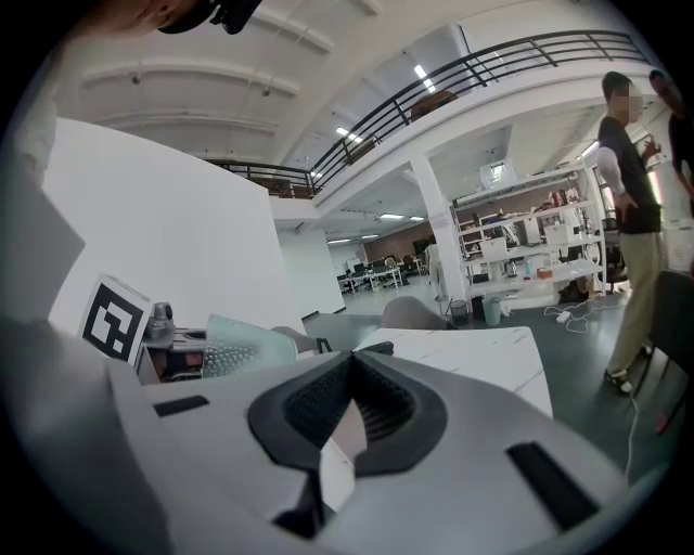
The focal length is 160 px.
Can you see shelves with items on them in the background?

Yes, white shelves.

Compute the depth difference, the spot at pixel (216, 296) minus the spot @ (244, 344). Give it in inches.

about 32 inches

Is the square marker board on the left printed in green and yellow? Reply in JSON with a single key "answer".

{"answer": "no"}

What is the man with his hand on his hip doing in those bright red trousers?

His trousers are khaki, not bright red, and he is standing with his hand on his hip.

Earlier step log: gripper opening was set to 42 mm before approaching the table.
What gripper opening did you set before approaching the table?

The gripper opening was set to 42 mm.

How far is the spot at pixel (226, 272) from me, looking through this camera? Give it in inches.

about 41 inches

